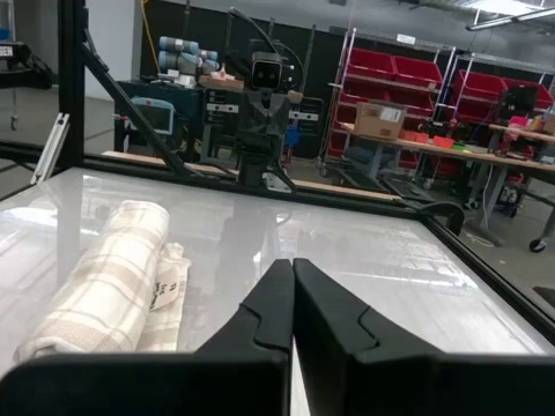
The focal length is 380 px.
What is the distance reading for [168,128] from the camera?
227.4 cm

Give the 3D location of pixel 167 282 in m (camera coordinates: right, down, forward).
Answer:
(-0.107, 0.072, 0.357)

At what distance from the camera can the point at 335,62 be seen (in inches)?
143.35

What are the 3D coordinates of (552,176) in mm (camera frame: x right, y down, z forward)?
(2024, -234, 2846)

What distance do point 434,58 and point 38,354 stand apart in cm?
414.5

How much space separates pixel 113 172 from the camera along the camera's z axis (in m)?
0.715

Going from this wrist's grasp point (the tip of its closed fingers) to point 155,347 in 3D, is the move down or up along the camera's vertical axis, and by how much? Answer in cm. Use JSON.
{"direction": "down", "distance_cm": 9.4}

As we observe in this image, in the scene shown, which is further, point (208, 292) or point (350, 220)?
point (350, 220)

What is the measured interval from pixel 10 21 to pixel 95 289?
4680mm

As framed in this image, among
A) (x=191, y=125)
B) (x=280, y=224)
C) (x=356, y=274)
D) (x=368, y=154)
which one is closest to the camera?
(x=356, y=274)

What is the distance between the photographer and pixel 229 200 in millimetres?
683

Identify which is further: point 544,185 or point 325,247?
point 544,185

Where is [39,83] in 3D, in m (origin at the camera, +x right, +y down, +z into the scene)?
(-0.471, -0.246, 0.717)

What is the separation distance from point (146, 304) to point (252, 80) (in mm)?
383

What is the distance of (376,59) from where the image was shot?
354.4 cm

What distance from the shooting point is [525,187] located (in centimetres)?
345.4

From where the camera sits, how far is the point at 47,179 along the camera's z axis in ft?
2.052

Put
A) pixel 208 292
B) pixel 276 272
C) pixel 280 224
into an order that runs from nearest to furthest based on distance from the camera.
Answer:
1. pixel 276 272
2. pixel 208 292
3. pixel 280 224

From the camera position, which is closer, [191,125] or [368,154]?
[191,125]

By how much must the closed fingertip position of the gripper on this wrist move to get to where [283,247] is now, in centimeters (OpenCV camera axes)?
(0.3, 3.8, 43.2)

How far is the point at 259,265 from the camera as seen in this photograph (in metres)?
0.480

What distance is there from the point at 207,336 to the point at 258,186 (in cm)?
43.4

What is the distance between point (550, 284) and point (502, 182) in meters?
0.925

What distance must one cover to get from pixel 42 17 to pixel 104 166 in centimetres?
418.1

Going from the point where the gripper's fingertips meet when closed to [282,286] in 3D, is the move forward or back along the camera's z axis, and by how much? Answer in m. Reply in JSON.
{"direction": "back", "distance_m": 0.023}

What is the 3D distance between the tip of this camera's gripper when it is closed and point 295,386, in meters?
0.234

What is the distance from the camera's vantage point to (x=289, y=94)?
1.987 ft
